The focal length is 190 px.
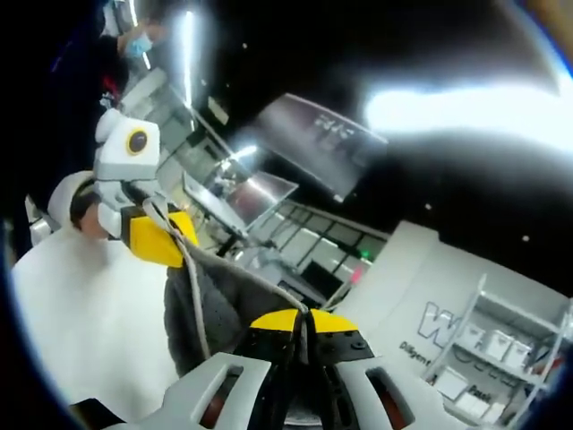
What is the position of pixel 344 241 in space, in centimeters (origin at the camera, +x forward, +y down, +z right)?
(430.5, 42.6, 104.0)

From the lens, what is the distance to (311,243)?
4887 mm

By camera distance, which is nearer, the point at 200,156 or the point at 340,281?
the point at 340,281

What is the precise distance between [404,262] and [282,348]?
2.921 metres

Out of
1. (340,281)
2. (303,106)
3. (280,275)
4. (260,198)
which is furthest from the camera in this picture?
(340,281)

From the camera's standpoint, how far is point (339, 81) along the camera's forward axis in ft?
5.699

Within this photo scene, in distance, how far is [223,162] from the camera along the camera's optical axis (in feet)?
16.423

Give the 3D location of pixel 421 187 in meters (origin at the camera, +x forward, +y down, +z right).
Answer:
(2.251, -0.500, 1.721)

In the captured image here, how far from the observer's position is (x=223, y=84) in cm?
301.1

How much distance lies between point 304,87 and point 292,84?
0.228 metres

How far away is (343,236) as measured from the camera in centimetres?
442.5

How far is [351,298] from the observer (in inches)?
101.84

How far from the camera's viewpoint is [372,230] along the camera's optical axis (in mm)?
3940

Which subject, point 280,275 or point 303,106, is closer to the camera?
point 303,106

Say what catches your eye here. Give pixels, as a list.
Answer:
- white table [81, 305]
- dark grey towel [219, 300]

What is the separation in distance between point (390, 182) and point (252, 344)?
3041mm

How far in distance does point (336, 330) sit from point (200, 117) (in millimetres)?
6658

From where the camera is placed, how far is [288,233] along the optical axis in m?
5.604
